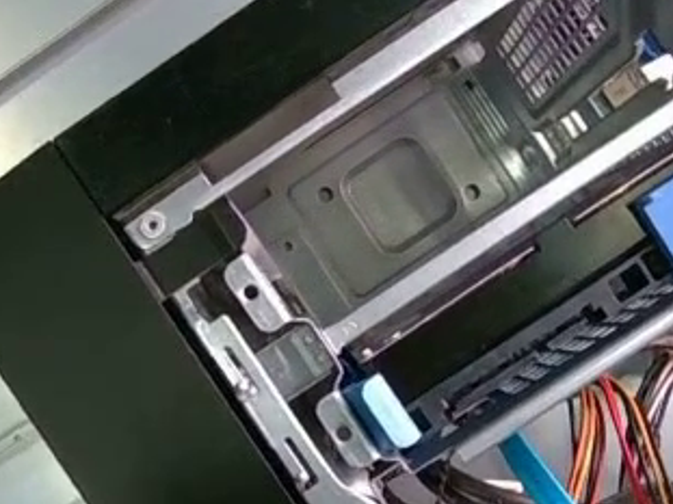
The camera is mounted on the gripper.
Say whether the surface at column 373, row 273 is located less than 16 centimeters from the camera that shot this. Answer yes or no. no
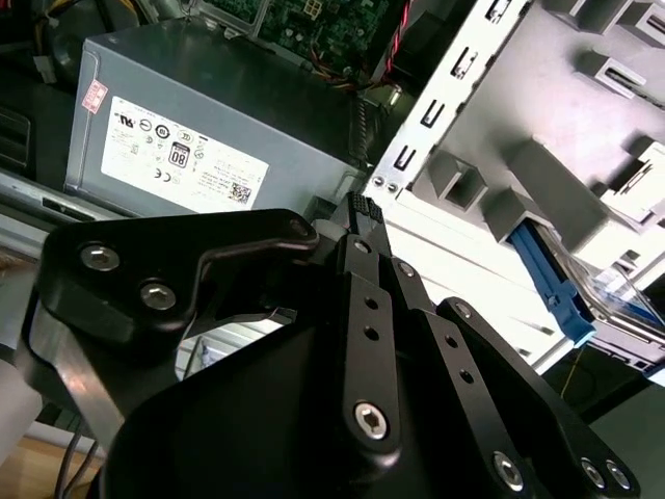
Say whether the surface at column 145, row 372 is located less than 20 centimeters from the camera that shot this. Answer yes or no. yes
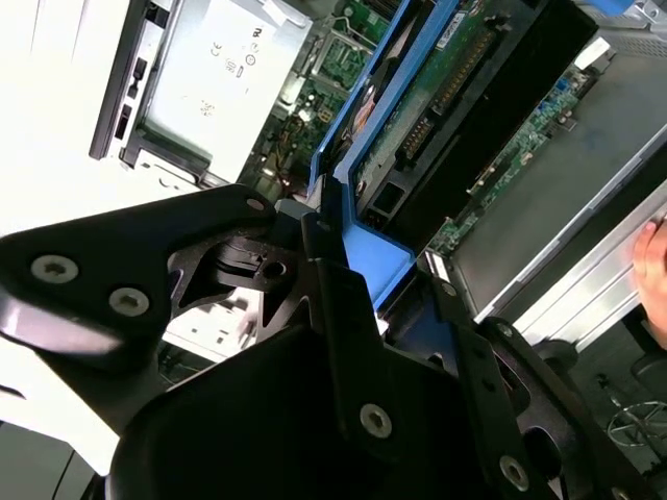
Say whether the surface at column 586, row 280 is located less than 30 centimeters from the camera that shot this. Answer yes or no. no
